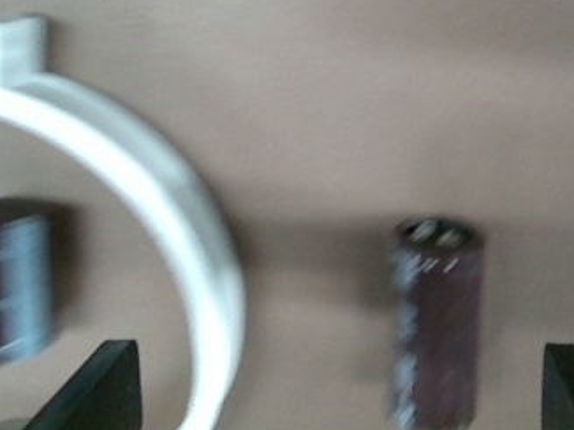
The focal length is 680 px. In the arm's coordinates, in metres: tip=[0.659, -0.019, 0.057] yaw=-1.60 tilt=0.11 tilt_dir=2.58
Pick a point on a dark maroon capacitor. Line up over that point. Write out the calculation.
Dark maroon capacitor: at (435, 328)
Going straight down, the gripper lands at: (364, 273)
Offset right in the picture ~ 0.023 m
Offset up in the picture ~ -0.007 m
Picture right, in the arm's axes = (cos(yaw), sin(yaw)) = (cos(-1.60), sin(-1.60)) = (-0.029, -1.000)
Picture up, in the arm's axes = (-sin(yaw), cos(yaw)) = (1.000, -0.029)
Move = offset right * picture right + offset up * picture up = 0.023 * (-0.029, -1.000) + (-0.007) * (1.000, -0.029) = (-0.008, -0.023) m
Target = tip + move = (0.659, -0.019) + (-0.008, -0.023) = (0.651, -0.042) m
Length of the move = sqrt((-0.008)**2 + (-0.023)**2) = 0.024 m
Already lined up (within 0.02 m)? 0.024 >= 0.02, so no
